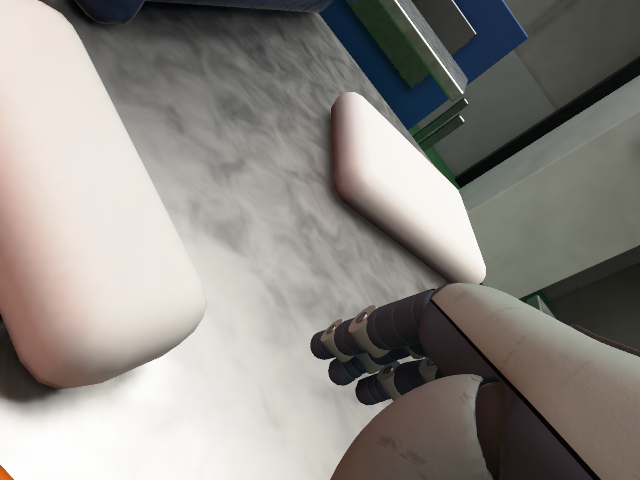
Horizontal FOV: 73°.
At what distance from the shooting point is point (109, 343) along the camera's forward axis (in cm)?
21.2

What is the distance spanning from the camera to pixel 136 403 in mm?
276

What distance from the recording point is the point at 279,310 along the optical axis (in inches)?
16.46

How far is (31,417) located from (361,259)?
1.380 feet

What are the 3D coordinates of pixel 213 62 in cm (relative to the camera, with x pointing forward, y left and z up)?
(56.8, 14.1, 23.5)

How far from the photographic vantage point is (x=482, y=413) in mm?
73

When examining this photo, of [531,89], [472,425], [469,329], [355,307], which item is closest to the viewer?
[472,425]

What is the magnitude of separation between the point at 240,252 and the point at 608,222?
3535 millimetres

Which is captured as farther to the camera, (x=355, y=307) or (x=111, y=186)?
(x=355, y=307)

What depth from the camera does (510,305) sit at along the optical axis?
95 mm

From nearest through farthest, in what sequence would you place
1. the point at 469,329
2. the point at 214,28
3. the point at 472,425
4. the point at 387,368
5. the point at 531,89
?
1. the point at 472,425
2. the point at 469,329
3. the point at 387,368
4. the point at 214,28
5. the point at 531,89

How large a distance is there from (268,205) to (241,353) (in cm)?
19.1

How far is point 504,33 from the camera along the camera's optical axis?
309.6 cm

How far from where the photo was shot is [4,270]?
0.215 m

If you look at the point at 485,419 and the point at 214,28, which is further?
the point at 214,28

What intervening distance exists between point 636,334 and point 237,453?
4.864 metres

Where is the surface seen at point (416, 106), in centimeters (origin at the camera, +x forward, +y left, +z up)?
(350.6, -78.8, 109.0)

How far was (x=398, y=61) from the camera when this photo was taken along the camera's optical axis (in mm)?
3374

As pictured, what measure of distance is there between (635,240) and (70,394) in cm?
382.4

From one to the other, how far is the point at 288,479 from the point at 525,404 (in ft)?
1.025

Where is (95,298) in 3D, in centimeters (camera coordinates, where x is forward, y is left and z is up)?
(21.0, 11.0, -2.9)

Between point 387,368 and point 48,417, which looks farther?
point 48,417

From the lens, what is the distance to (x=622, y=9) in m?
3.979
